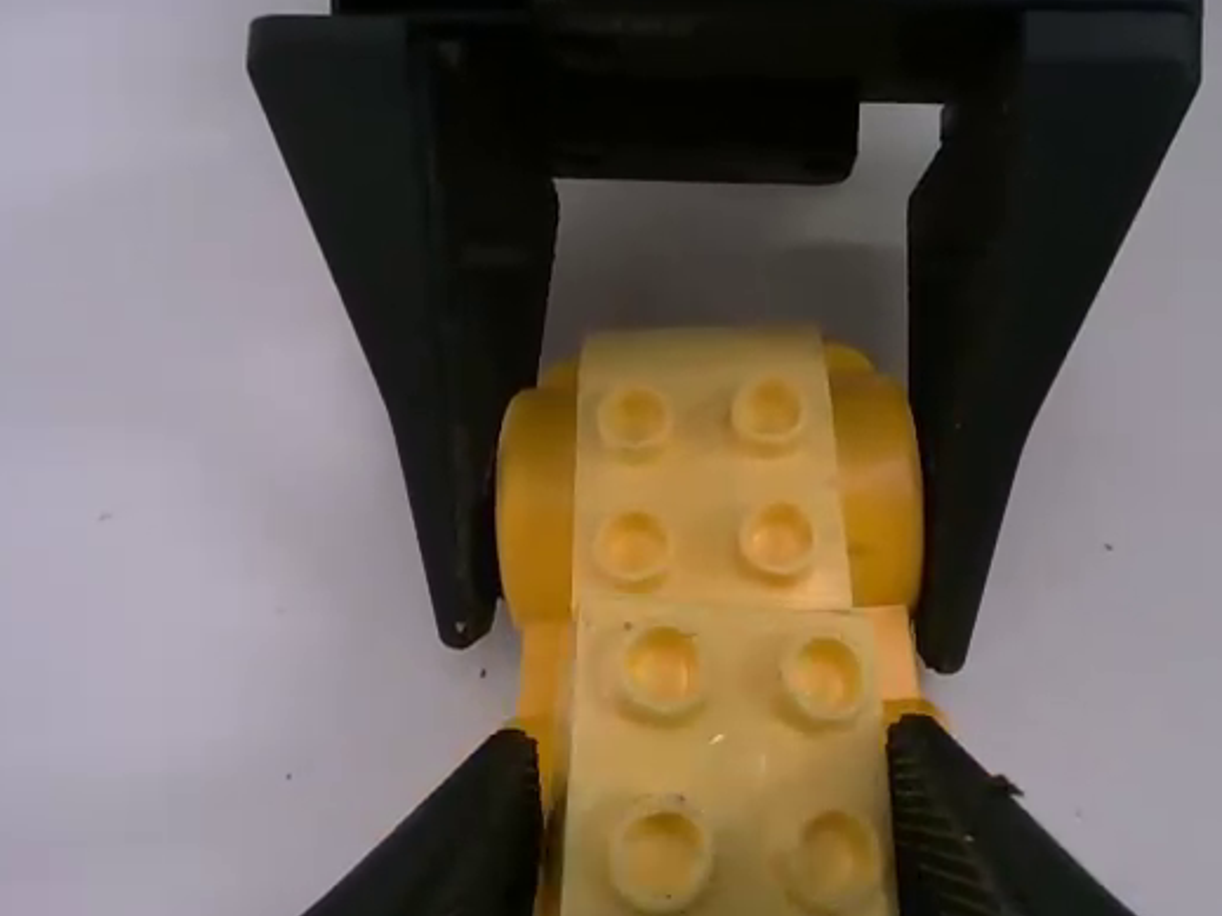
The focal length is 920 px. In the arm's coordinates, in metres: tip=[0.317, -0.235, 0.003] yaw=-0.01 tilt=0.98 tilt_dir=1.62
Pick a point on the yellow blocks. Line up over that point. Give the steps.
Yellow blocks: at (742, 764)
Going straight down, the gripper lands at: (714, 775)
Offset right in the picture ~ 0.003 m
Offset up in the picture ~ 0.001 m
Picture right, in the arm's axes = (cos(yaw), sin(yaw)) = (cos(-0.01), sin(-0.01)) = (1.000, -0.010)
Picture up, in the arm's axes = (-sin(yaw), cos(yaw)) = (0.010, 1.000)
Move = offset right * picture right + offset up * picture up = 0.003 * (1.000, -0.010) + 0.001 * (0.010, 1.000) = (0.003, 0.001) m
New position = tip + move = (0.317, -0.235) + (0.003, 0.001) = (0.320, -0.234) m
Length of the move = sqrt(0.003**2 + 0.001**2) = 0.003 m
Lined up already (within 0.02 m)? 0.003 < 0.02, so yes
